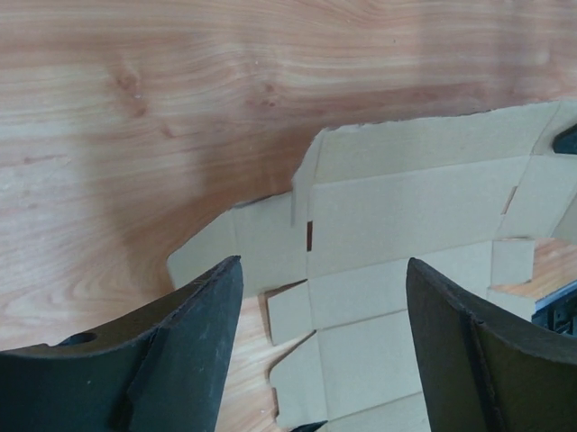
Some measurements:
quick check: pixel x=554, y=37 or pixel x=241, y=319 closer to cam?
Pixel x=241, y=319
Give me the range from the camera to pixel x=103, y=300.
25.7 cm
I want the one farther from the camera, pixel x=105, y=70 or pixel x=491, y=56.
Pixel x=491, y=56
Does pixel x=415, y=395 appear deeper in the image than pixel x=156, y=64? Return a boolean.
True
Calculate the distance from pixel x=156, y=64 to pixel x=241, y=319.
18.5 cm
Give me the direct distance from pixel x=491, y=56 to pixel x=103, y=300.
40.2 cm
